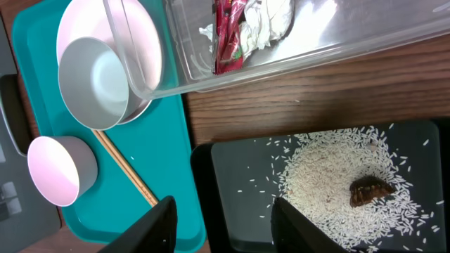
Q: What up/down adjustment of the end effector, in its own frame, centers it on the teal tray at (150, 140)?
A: down 9.3cm
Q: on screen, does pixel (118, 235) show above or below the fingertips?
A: below
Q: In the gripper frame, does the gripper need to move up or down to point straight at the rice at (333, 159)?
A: down
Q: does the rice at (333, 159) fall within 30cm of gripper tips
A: yes
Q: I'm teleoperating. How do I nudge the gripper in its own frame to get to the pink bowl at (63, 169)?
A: left 29.3cm, down 17.3cm and forward 26.9cm
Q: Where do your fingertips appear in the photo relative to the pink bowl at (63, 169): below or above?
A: below
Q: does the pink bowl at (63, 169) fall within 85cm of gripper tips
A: yes
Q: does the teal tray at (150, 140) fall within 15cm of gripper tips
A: no
